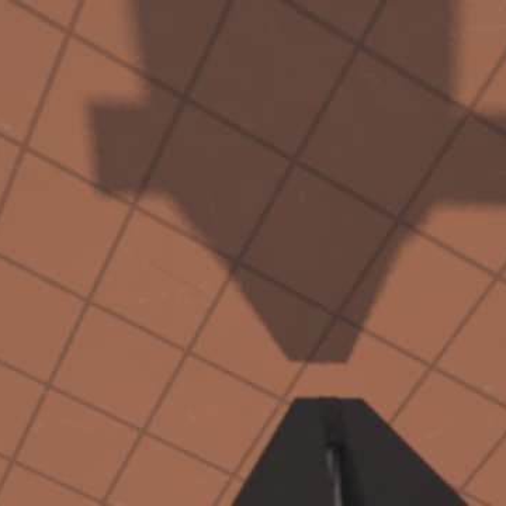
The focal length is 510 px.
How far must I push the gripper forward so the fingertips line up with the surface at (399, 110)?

Approximately 18 millimetres.

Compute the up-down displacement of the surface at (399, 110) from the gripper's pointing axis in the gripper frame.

77 millimetres up.

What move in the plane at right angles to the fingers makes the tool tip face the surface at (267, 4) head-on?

15 millimetres to the left, 102 millimetres up.

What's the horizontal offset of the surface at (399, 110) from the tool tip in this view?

18 millimetres to the right.

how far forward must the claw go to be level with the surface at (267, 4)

Approximately 18 millimetres.

